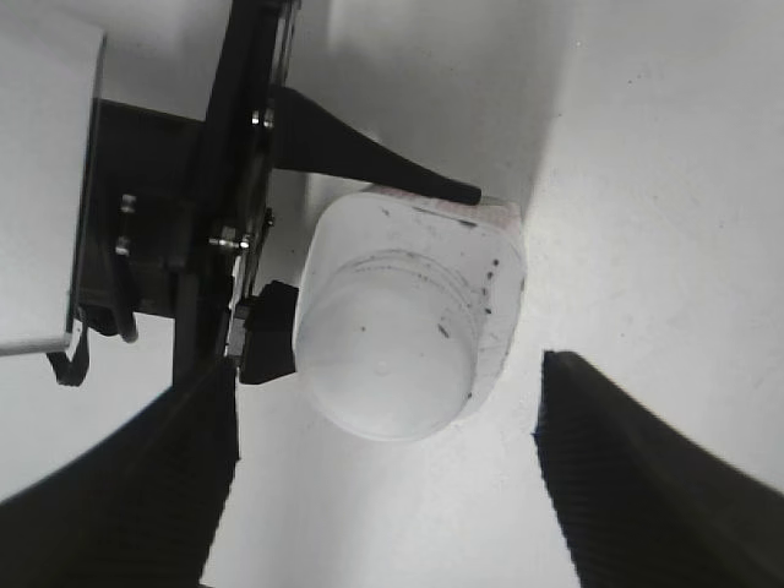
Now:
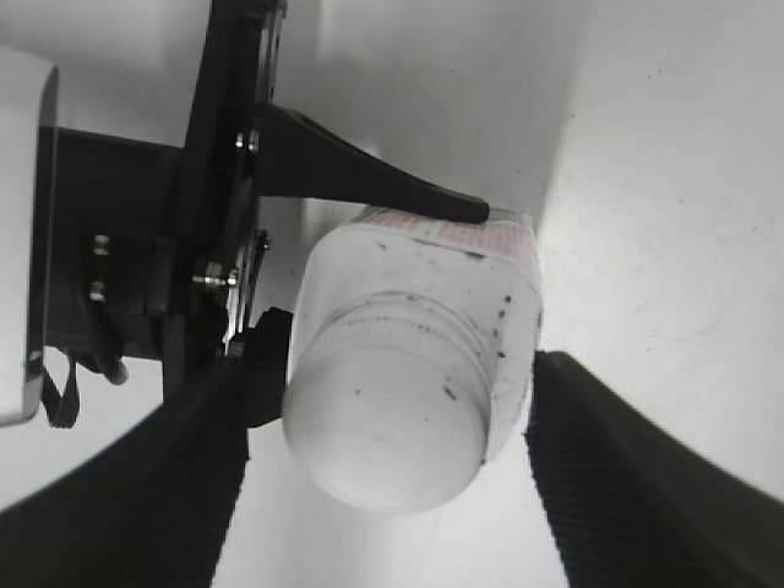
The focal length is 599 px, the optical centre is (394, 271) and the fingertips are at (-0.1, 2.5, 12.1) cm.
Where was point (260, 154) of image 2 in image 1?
[274, 131]
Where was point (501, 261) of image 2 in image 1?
[491, 230]
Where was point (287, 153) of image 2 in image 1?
[300, 131]
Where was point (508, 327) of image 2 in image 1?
[495, 288]
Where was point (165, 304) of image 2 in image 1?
[184, 260]
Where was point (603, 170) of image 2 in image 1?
[586, 166]
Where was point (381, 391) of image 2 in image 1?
[383, 328]
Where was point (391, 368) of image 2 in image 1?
[393, 308]
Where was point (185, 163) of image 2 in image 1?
[205, 134]
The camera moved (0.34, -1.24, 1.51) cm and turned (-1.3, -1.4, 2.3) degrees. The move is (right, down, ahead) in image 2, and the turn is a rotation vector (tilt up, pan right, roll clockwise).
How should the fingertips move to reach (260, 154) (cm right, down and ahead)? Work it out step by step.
In image 1: (274, 131)
Lens distortion: small
Without the rotation = (274, 131) rotated by (1.3, 1.4, -2.3) degrees = (283, 122)
Disparity in y = 122 - 154 = -32 px
Pixels from centre = 122 - 271 = -149 px
Depth = (focal length × move down - pixels from centre × move ahead) / disparity = (599 × (-1.24) - (-149) × 1.51) / (-32) = (-742.76 - (-224.99)) / (-32) = -517.77 / (-32) = 16.2 cm
Right of the camera = (x - centre x) × depth / focal length = (260 - 394) × 16.2 / 599 = -3.6 cm
Down from the camera = (y - centre y) × depth / focal length = (154 - 271) × 16.2 / 599 = -3.2 cm
Offset = (right, down, depth) - fingertips = (-3.6, -3.2, 16.2) - (-0.1, 2.5, 12.1) = (-3.5, -5.7, 4.1) cm
Is that point where the fingertips would close? no
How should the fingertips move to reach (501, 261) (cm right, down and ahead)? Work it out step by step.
In image 1: (491, 230)
Lens distortion: small
Without the rotation = (491, 230) rotated by (1.3, 1.4, -2.3) degrees = (504, 212)
Disparity in y = 212 - 261 = -49 px
Pixels from centre = 212 - 271 = -59 px
Depth = (focal length × move down - pixels from centre × move ahead) / disparity = (599 × (-1.24) - (-59) × 1.51) / (-49) = (-742.76 - (-89.09)) / (-49) = -653.67 / (-49) = 13.3 cm
Right of the camera = (x - centre x) × depth / focal length = (501 - 394) × 13.3 / 599 = 2.4 cm
Down from the camera = (y - centre y) × depth / focal length = (261 - 271) × 13.3 / 599 = -0.2 cm
Offset = (right, down, depth) - fingertips = (2.4, -0.2, 13.3) - (-0.1, 2.5, 12.1) = (2.5, -2.7, 1.2) cm
Is that point where the fingertips would close? no
